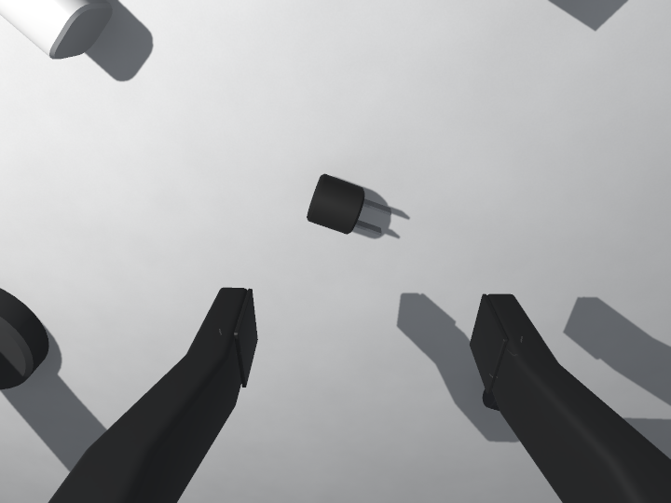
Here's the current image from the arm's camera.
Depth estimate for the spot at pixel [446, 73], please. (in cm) Approximately 19.1cm.
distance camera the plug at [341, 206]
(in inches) Approximately 7.9in.
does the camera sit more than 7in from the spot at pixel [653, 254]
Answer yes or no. Yes.
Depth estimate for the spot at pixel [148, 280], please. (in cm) Approximately 26.3cm.
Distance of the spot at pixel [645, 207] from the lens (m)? Approximately 0.222m.
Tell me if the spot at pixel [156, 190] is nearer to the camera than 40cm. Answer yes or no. Yes.
